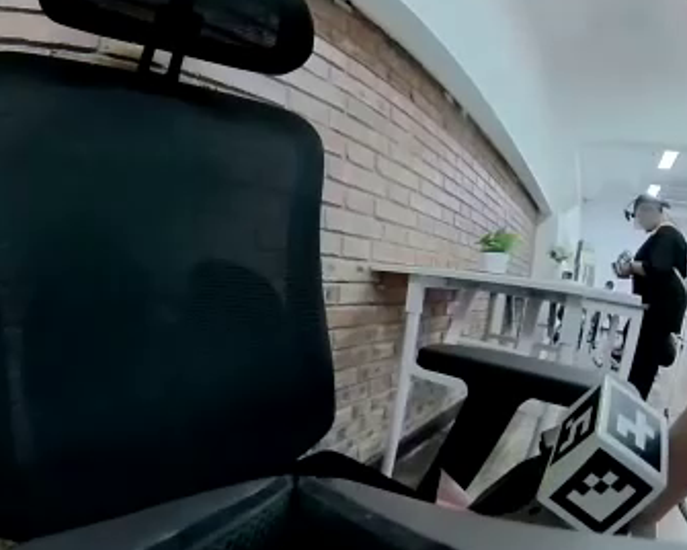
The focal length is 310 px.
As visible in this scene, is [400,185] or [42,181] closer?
[42,181]

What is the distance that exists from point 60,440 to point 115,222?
0.239 metres

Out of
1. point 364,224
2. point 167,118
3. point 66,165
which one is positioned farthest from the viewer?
point 364,224

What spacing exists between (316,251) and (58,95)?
0.416 metres

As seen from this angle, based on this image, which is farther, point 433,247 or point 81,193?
point 433,247

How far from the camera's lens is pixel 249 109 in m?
0.467

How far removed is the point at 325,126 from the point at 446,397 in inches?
54.18

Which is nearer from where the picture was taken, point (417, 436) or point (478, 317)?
point (417, 436)

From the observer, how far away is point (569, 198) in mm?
2986

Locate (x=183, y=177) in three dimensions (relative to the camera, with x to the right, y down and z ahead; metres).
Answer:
(-0.199, -0.131, 0.359)

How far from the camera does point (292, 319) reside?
0.428 m

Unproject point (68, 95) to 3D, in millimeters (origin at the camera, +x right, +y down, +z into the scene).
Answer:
(-319, -238, 270)

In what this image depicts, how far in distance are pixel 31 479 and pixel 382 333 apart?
91.1cm

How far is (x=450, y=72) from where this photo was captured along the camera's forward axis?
41.06 inches

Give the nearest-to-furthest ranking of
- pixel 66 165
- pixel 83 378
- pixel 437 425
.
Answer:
pixel 83 378
pixel 66 165
pixel 437 425

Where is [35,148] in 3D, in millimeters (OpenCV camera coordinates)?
(-323, -156, 233)

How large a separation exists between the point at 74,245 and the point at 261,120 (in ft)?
1.127

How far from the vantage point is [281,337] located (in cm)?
41.0

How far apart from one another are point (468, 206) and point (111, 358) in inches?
59.57

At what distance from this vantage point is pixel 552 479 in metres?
0.164

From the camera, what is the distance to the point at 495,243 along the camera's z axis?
1233mm

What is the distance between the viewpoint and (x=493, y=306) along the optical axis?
140.3cm

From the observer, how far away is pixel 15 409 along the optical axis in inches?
6.57
